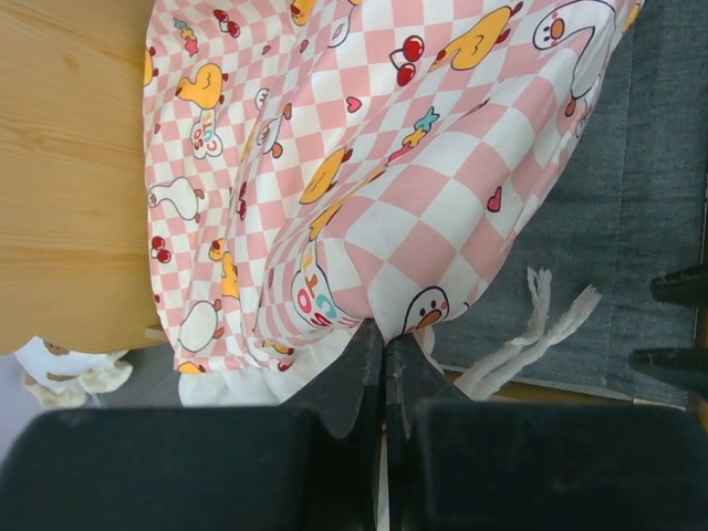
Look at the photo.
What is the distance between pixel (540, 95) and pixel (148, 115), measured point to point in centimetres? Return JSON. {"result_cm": 39.7}
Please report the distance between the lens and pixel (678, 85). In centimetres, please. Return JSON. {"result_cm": 28.5}
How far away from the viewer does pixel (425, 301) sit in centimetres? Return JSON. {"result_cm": 12.8}
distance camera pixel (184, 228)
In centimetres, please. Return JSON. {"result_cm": 44.7}
